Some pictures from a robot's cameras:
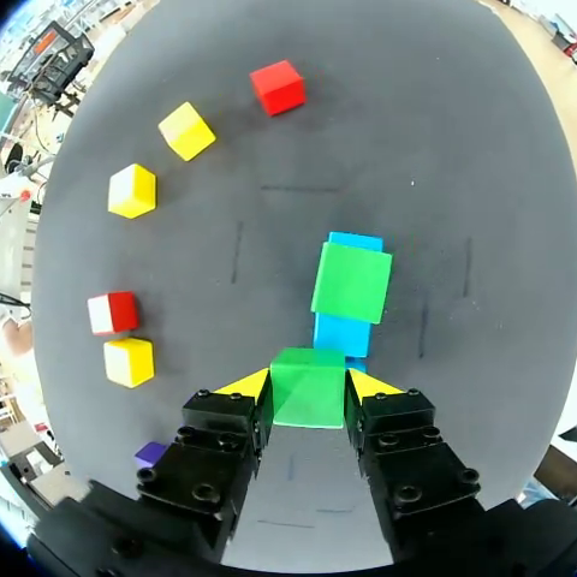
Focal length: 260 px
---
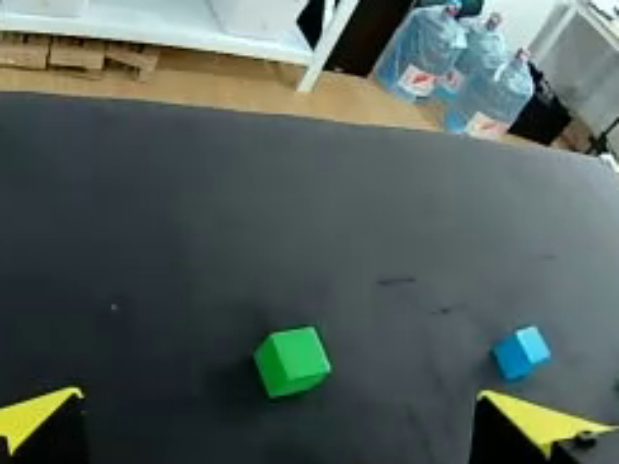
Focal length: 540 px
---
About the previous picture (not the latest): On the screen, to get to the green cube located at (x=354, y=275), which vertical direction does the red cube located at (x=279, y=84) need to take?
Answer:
Down
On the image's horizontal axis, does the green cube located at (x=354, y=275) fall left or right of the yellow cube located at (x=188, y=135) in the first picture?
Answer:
Right
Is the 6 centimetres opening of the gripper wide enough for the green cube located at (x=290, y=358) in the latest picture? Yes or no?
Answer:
Yes
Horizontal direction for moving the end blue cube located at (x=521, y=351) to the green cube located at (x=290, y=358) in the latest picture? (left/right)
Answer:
Left
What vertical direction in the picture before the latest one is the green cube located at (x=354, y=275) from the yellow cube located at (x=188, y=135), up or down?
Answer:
Down
